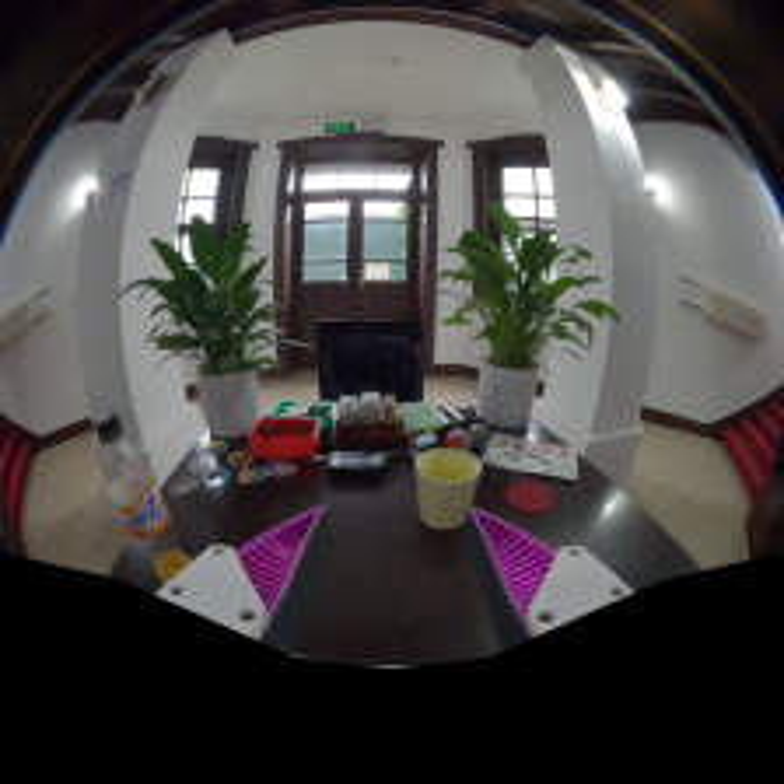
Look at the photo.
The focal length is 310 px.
Query: Judging by the image, how wide do you think the pale yellow cup is? Tell me briefly.
Result: The pale yellow cup: about 76 mm.
Query: depth from camera for the dark monitor
Tell me briefly.
Result: I'd estimate 1146 mm.
Query: Which of the pale yellow cup or the dark table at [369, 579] is the shorter distance from the camera? Tell me briefly.
Result: The dark table, I think.
